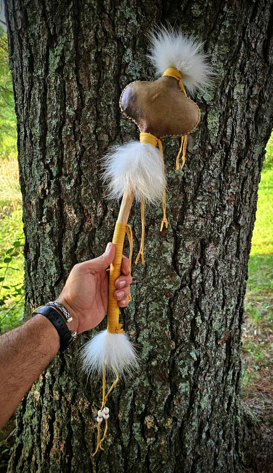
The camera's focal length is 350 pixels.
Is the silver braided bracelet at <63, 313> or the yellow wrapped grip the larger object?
yellow wrapped grip
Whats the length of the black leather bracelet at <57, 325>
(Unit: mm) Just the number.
71
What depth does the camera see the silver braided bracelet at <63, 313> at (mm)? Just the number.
538
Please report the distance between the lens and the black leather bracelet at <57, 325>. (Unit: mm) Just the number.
533
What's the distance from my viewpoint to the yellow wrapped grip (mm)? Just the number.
536
